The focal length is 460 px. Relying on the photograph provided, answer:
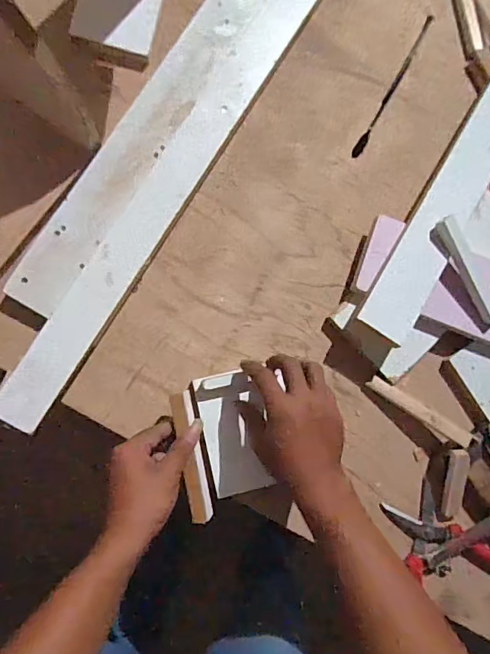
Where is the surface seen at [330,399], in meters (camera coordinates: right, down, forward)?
(0.090, 0.077, 0.486)

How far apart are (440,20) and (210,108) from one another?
36.6cm

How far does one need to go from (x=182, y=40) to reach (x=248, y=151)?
0.156 meters

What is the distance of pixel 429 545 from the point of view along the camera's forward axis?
570 mm

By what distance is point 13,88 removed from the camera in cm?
55.4

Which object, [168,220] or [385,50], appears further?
[385,50]

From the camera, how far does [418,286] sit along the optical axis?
21.37 inches

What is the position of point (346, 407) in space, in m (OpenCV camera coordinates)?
(0.130, 0.103, 0.588)

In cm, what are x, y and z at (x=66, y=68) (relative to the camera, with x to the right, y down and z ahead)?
(-21.6, -31.2, 55.2)

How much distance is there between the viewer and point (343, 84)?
0.613 meters

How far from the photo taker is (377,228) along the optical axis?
570mm

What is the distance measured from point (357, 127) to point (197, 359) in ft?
1.231

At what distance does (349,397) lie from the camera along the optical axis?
586 mm

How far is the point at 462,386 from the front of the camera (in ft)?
1.902

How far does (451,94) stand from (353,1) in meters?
0.184

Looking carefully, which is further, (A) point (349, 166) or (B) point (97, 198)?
(A) point (349, 166)

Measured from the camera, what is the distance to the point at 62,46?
555mm

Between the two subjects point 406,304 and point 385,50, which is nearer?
point 406,304

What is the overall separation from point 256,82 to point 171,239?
0.220 m

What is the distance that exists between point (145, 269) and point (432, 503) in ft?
1.504

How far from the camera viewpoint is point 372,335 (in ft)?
1.856
